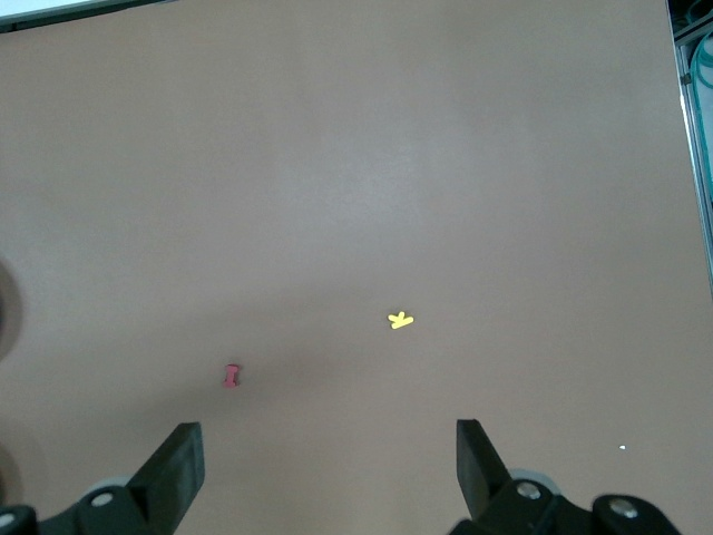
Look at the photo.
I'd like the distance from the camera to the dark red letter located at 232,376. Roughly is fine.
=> About 0.62 metres.
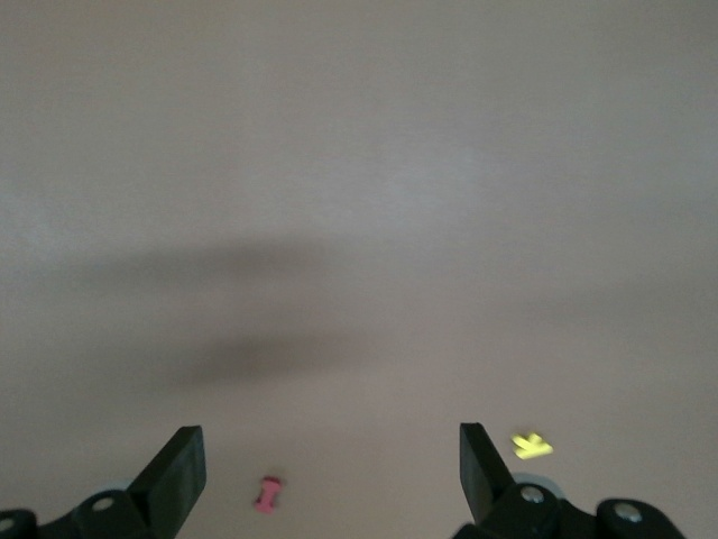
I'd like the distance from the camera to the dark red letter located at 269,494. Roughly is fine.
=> About 0.40 metres.
